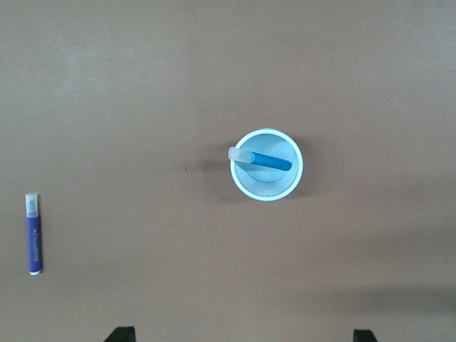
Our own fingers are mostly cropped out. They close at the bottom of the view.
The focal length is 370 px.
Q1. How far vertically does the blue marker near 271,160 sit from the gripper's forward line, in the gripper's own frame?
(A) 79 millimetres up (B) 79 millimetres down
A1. A

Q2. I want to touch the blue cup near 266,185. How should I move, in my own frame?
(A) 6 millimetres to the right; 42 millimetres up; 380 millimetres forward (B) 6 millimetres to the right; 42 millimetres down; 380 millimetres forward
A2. A

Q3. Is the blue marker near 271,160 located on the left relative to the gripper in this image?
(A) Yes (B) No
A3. B

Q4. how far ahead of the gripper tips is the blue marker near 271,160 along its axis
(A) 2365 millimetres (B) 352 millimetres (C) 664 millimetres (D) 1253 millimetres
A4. B

